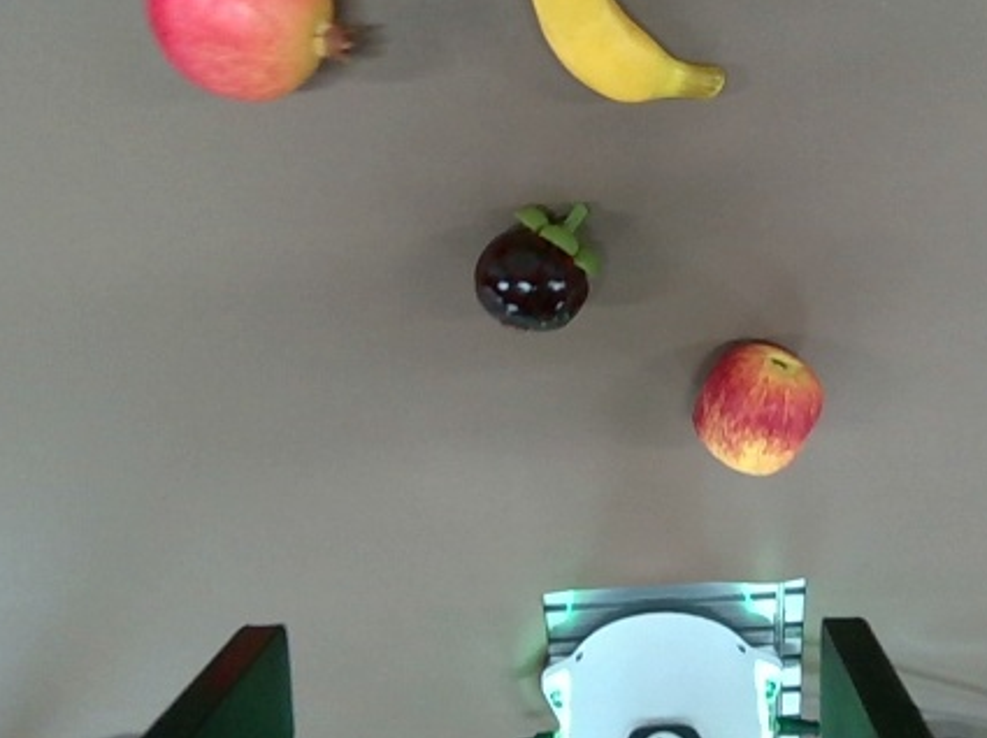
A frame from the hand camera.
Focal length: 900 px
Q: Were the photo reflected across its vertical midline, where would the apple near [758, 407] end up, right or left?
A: left
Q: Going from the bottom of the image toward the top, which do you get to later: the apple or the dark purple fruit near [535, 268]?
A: the dark purple fruit
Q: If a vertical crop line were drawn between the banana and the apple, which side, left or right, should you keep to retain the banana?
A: left
